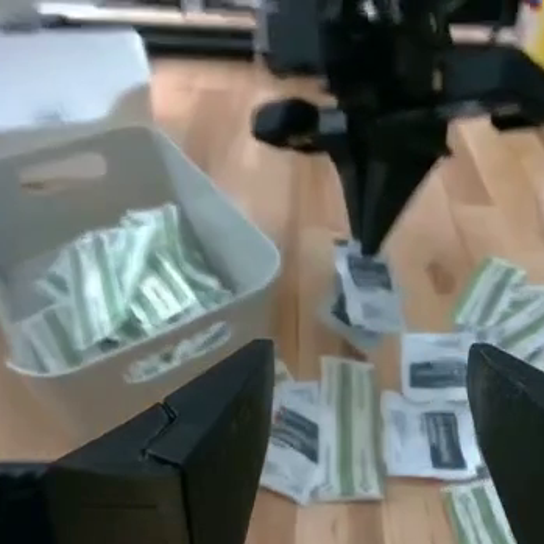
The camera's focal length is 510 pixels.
**Question:** From the camera, how far is the green-and-white strip packet at (349,396)? I need it in metres. Round it. Just the number.
**Answer:** 0.30

**Question:** How broad is the green-and-white strip packet at (349,396)? I need it in metres. Round it. Just the number.
**Answer:** 0.03

**Question:** Tell me how far into the scene the white bin at (21,220) sits, measured from the camera. I need it in metres. Round it. Just the number.
**Answer:** 0.35

